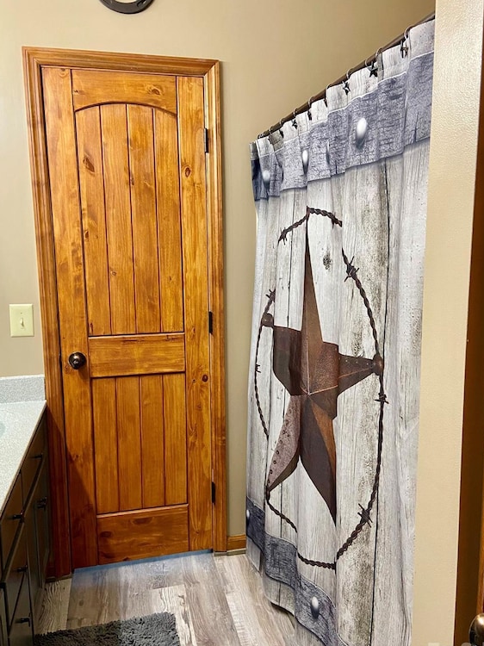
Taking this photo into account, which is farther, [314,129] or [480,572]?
[314,129]

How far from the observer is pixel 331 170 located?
1599 mm

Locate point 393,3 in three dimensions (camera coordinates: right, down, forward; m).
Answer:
(0.70, -1.47, 2.41)

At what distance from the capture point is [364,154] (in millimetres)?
1398

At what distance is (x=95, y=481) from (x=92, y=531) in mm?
237

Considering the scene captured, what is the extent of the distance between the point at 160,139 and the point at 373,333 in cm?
139

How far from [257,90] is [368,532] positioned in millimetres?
1867

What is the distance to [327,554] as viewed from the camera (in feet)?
5.71

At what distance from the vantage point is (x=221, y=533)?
2.54 m

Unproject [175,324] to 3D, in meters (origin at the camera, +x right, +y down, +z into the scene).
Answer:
(-0.31, 0.01, 2.39)

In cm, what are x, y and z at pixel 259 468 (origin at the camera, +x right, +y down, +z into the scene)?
(8, 65, 233)

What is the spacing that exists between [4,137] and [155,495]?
1.70 m

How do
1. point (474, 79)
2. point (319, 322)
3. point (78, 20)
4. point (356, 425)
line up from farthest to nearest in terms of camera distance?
1. point (78, 20)
2. point (319, 322)
3. point (356, 425)
4. point (474, 79)

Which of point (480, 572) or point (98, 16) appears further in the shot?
point (98, 16)

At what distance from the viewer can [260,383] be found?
2.32 meters

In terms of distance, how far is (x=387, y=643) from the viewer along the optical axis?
4.53ft

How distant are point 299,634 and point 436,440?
1.45 metres

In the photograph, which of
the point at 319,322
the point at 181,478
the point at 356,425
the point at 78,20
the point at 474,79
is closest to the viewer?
the point at 474,79

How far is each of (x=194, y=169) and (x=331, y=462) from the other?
139 cm

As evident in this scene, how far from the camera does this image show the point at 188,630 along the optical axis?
2032 mm

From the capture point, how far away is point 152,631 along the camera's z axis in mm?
2018

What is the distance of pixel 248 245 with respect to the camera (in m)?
2.42

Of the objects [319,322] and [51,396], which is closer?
[319,322]
